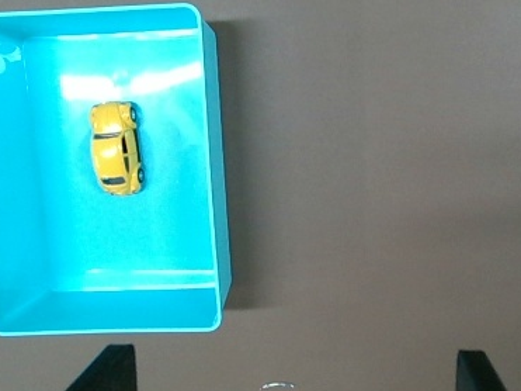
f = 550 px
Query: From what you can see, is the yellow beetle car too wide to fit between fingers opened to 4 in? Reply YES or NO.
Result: NO
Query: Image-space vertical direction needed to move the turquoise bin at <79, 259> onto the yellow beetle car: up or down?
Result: up
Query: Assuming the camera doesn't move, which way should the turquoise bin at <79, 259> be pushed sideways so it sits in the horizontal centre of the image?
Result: right
